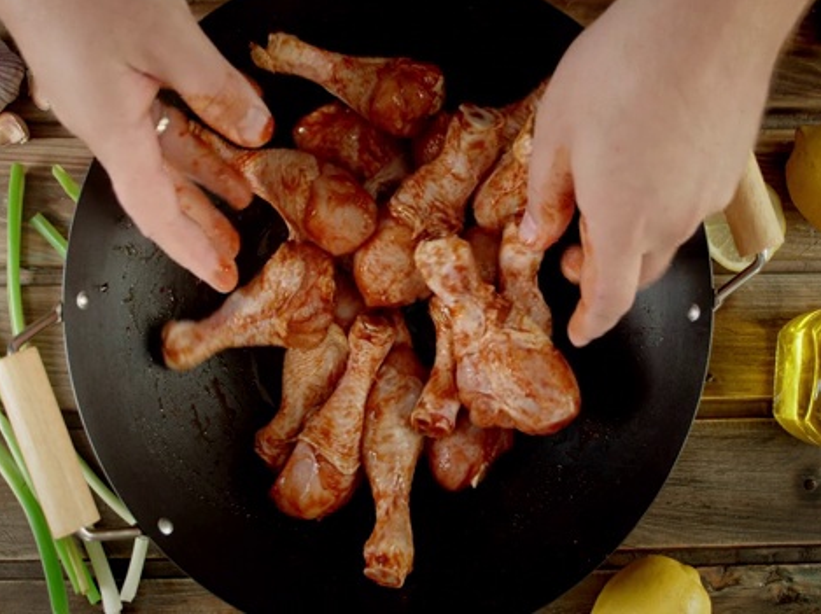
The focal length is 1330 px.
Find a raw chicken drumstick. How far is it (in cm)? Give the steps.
Pixel: (392, 460)
Endpoints: (389, 586), (396, 313)
Size in pixels = √((396 − 389)² + (586 − 313)²) = 273 px
Actual size ≈ 13.8 cm
Depth = focal length × actual size / size in pixels = 1330 × 13.8 / 273 = 67.2 cm
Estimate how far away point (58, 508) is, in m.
0.657
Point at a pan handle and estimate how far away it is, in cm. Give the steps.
Pixel: (44, 441)
Endpoints: (13, 343), (76, 530)
Size in pixels = √((76 − 13)² + (530 − 343)²) = 197 px
Actual size ≈ 9.8 cm
Depth = focal length × actual size / size in pixels = 1330 × 9.8 / 197 = 66.2 cm
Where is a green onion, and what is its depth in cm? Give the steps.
Pixel: (14, 247)
Endpoints: (14, 334), (16, 163)
Size in pixels = √((16 − 14)² + (334 − 163)²) = 171 px
Actual size ≈ 9.3 cm
Depth = focal length × actual size / size in pixels = 1330 × 9.3 / 171 = 72.3 cm
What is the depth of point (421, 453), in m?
0.690
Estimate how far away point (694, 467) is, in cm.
75.4
